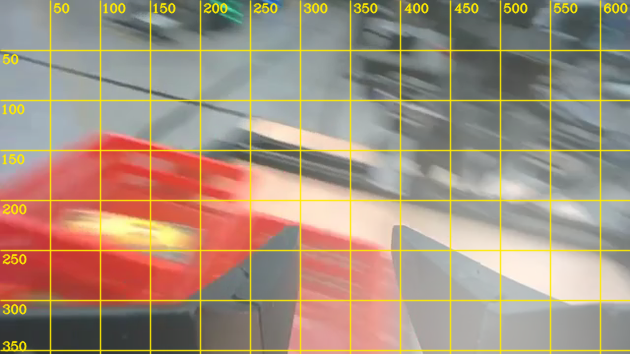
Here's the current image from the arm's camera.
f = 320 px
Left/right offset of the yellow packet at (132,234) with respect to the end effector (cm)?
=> Left 13.6 centimetres.
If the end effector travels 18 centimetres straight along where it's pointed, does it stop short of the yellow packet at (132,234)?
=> No.
